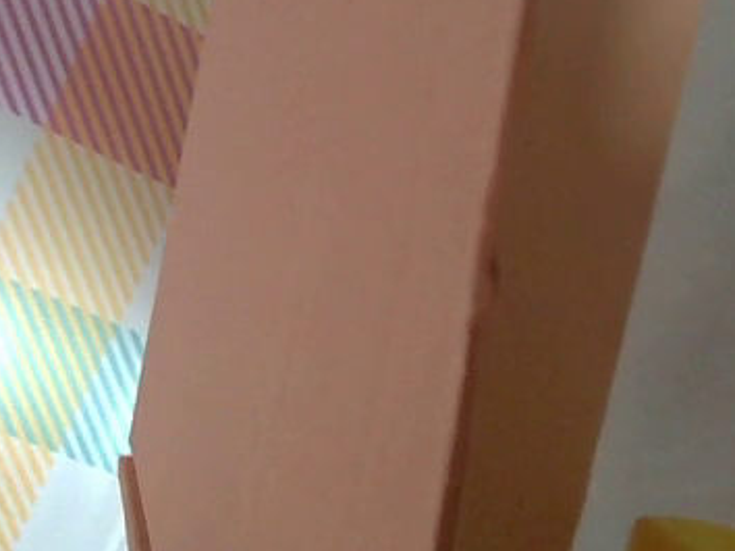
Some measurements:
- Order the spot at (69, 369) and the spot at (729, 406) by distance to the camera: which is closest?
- The spot at (729, 406).
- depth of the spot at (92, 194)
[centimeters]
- 45.8 centimetres.
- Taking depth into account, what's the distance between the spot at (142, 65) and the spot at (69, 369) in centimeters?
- 18.4 centimetres.
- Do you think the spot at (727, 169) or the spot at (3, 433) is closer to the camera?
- The spot at (727, 169).
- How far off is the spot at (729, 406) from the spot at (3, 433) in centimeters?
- 40.9 centimetres.
